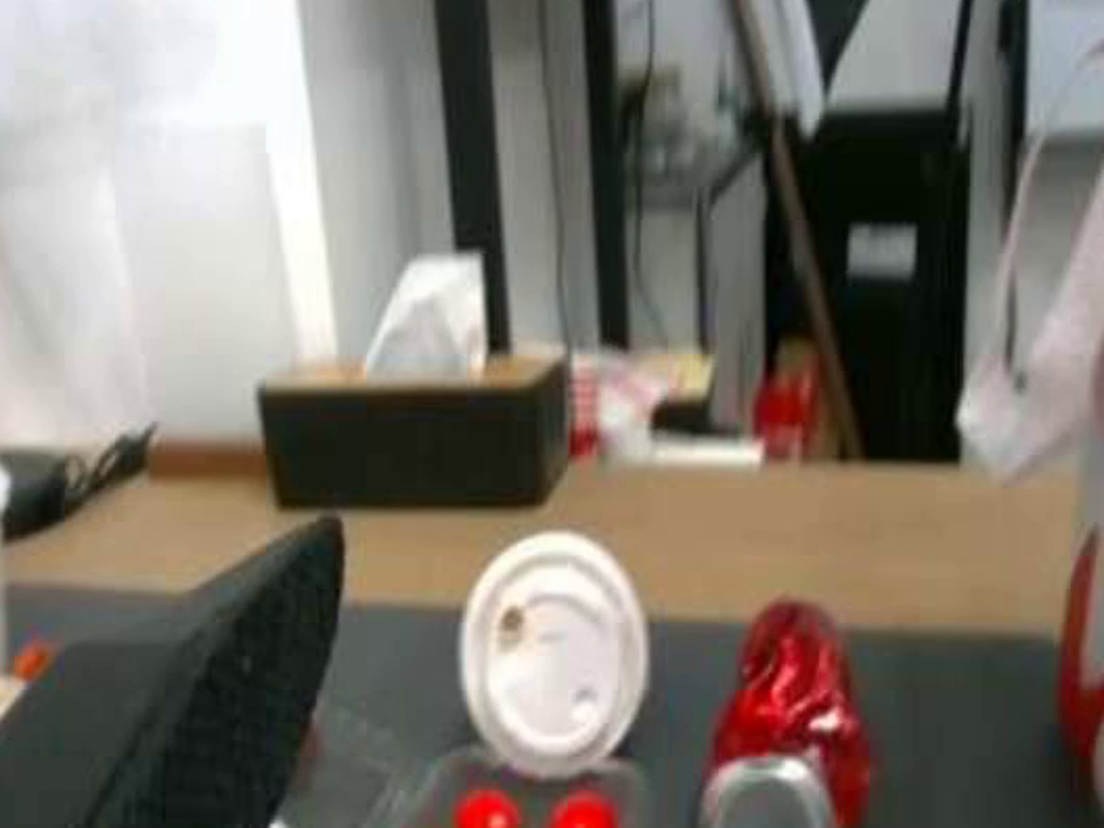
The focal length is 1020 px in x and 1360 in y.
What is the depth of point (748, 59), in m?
2.642
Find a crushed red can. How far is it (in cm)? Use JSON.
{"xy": [790, 749], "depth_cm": 43.9}
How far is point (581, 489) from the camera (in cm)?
83.2
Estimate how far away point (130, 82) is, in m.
0.869
